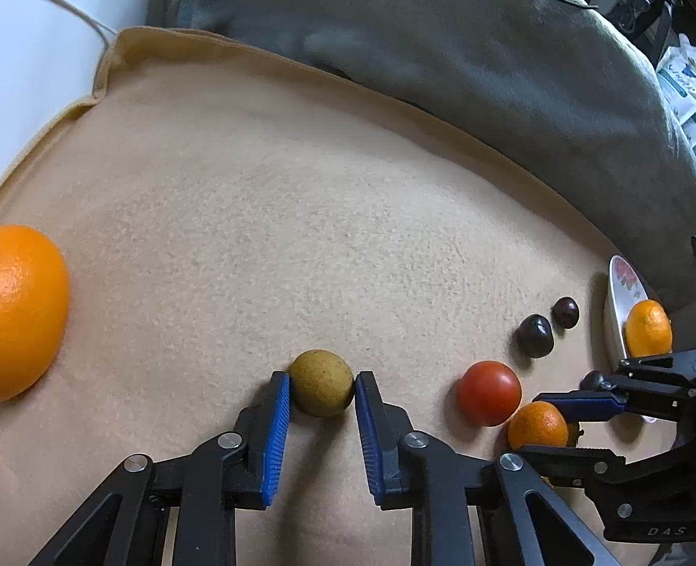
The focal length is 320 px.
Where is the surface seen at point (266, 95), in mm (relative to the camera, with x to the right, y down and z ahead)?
(-55, -135, 191)

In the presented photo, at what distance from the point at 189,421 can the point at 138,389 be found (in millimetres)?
24

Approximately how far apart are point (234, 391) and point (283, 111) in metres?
0.179

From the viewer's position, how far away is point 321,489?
106mm

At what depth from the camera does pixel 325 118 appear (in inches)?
7.83

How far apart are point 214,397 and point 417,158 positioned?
0.199 meters

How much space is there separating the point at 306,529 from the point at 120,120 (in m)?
0.251

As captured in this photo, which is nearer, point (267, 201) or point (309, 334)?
point (309, 334)

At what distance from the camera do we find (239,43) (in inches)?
6.90

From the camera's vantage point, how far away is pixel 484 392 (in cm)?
12.8

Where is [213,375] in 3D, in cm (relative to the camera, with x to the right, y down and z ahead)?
(-5.3, 3.6, 11.3)

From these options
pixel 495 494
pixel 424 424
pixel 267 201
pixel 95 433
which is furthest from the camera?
pixel 267 201

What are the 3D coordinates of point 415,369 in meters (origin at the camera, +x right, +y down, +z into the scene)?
(0.033, 0.041, 0.144)

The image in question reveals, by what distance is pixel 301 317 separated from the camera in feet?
0.445

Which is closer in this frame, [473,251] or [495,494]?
[495,494]

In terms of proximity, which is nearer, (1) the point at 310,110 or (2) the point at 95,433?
(2) the point at 95,433

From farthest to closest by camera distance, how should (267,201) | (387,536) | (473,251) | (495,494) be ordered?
(473,251)
(267,201)
(387,536)
(495,494)

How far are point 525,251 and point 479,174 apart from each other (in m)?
0.074

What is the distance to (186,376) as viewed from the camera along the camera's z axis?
0.355 feet

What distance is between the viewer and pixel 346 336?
0.457 ft

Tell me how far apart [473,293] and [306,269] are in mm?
101

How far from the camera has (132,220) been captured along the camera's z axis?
0.126 metres

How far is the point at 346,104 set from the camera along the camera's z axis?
8.40 inches
